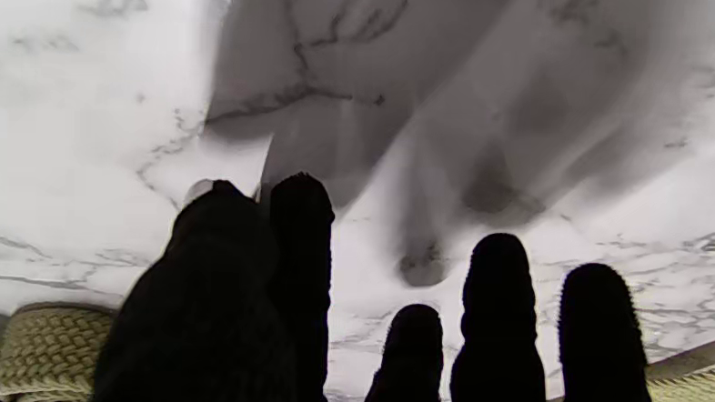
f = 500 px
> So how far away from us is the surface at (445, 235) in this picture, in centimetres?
15.6 centimetres or so.
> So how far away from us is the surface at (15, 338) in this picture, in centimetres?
19.3 centimetres or so.
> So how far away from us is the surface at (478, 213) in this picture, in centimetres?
14.6 centimetres or so.
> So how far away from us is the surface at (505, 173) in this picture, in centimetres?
13.2 centimetres or so.
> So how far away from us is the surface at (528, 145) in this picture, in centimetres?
12.4 centimetres or so.
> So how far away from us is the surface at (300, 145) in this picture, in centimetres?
12.6 centimetres or so.
